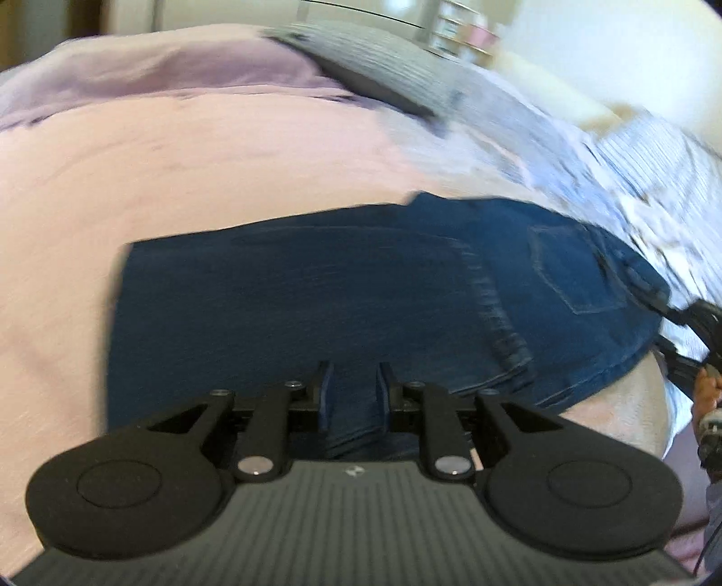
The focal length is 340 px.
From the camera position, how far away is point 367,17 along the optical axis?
1470 millimetres

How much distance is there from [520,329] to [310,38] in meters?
0.60

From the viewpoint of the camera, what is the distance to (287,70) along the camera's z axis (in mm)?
513

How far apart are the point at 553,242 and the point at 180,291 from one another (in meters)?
0.35

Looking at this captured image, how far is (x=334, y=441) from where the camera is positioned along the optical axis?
14.6 cm

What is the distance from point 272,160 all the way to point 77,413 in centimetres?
33.7

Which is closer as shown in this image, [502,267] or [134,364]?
[134,364]

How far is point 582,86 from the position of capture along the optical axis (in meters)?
0.89

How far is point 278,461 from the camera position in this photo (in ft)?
0.20

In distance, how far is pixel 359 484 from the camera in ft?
0.18

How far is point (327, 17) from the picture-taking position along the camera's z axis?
4.620 ft

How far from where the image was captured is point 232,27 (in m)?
0.51

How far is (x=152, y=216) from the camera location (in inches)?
10.16

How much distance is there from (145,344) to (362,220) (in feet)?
0.58

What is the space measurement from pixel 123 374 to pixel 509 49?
1.76m

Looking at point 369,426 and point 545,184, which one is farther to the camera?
point 545,184

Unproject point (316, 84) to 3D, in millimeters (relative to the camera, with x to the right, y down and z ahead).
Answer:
(-68, -377, 540)

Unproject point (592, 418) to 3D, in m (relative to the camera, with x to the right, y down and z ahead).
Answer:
(0.201, 0.110, 0.215)

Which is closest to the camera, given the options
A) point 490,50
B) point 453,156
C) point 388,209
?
point 388,209

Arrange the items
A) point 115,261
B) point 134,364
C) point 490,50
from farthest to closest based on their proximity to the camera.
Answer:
1. point 490,50
2. point 115,261
3. point 134,364

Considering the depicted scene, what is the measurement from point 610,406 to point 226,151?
490 mm

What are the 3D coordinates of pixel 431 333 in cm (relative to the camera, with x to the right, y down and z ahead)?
(5.0, 2.9, 21.1)

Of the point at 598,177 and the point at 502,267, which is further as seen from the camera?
the point at 598,177
